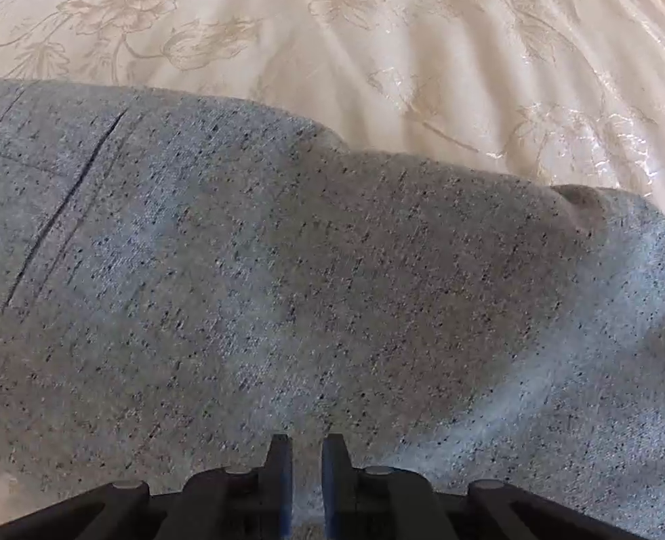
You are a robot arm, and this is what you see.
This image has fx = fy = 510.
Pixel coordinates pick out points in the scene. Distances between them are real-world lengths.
- Euclidean the spot at (554, 515)–the spot at (203, 446): 12.2 centimeters
- the spot at (531, 294) distance from lens: 18.0 centimeters
- farther object (the spot at (203, 446) | the spot at (554, 515)): the spot at (203, 446)
- measured depth of the spot at (157, 221): 19.1 centimeters
